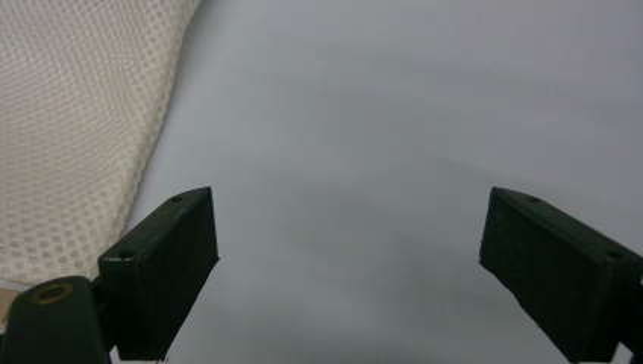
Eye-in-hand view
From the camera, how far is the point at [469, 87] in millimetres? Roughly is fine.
Around 151 millimeters
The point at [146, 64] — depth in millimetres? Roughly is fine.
Around 151 millimeters
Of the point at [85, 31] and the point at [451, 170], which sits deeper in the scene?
The point at [85, 31]
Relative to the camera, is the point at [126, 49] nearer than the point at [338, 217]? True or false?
False
